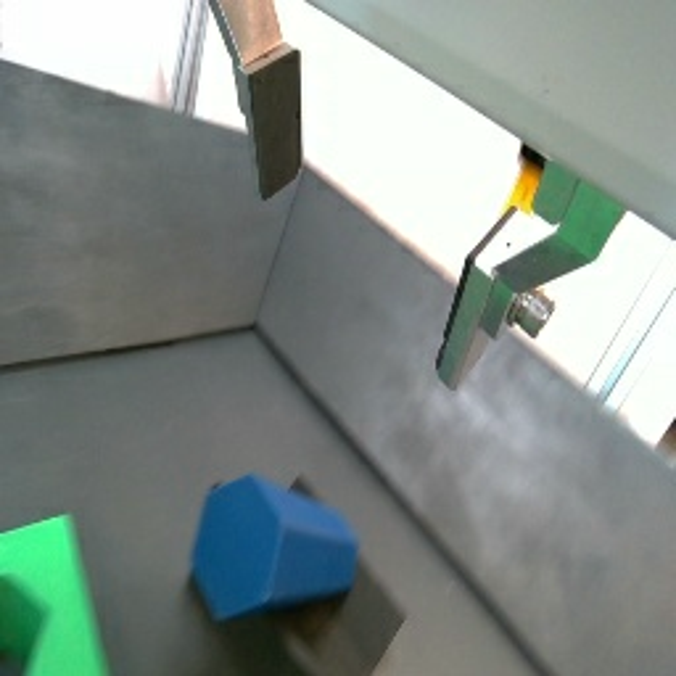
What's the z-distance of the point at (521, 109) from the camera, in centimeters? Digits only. 6.8
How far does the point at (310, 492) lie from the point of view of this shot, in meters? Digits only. 0.351
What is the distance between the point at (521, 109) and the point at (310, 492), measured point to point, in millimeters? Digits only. 313
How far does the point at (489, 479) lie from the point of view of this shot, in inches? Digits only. 17.0
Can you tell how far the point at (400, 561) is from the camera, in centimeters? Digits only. 39.1
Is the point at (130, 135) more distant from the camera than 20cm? yes
